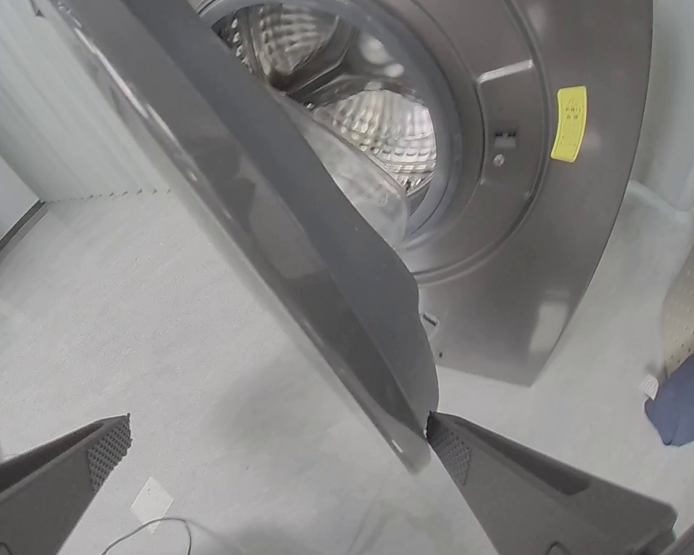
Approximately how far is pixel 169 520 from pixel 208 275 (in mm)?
693

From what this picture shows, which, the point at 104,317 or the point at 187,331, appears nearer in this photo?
the point at 187,331

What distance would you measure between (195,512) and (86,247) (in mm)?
1586

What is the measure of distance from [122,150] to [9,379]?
4.108ft

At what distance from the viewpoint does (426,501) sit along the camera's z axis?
18.36 inches

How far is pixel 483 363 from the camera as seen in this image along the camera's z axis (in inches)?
20.23

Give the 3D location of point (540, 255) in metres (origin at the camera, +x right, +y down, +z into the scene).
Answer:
(0.186, -0.019, 0.295)

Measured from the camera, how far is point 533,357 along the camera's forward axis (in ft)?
1.448

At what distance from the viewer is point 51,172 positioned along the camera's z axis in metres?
1.781

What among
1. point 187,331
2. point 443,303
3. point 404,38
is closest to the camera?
point 404,38

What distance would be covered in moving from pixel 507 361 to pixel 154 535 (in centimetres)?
74.4

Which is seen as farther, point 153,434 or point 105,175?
point 105,175

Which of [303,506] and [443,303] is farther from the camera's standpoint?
[303,506]

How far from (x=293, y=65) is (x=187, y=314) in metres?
0.719

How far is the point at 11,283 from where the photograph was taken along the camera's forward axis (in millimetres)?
1504

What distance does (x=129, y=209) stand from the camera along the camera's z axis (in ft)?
4.927

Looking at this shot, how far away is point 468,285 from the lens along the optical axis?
376mm

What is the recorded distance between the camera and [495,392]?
0.549 metres

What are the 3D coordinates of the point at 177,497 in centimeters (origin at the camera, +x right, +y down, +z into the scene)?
(-32.7, 47.1, 53.1)

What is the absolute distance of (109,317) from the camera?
956 millimetres

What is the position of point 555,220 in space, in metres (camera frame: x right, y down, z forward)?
(0.181, -0.046, 0.259)

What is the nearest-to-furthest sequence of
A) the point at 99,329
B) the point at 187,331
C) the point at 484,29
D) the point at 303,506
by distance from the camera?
the point at 484,29 → the point at 303,506 → the point at 187,331 → the point at 99,329

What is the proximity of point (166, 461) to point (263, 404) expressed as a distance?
0.268 m
